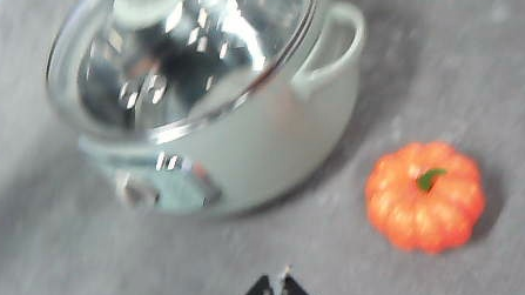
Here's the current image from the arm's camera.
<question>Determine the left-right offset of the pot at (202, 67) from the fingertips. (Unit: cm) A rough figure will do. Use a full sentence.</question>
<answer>The horizontal offset in the image from the tool tip to the pot at (202, 67) is 7 centimeters to the left.</answer>
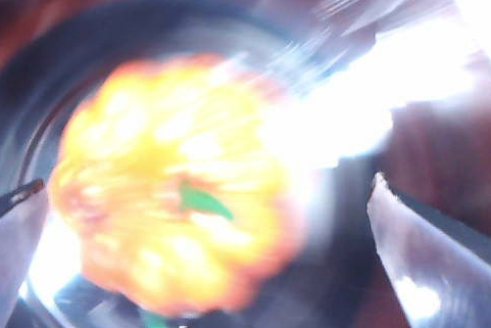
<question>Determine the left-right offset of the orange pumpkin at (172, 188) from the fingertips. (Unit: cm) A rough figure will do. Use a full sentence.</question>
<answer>The horizontal offset in the image from the tool tip to the orange pumpkin at (172, 188) is 1 centimeter to the left.</answer>
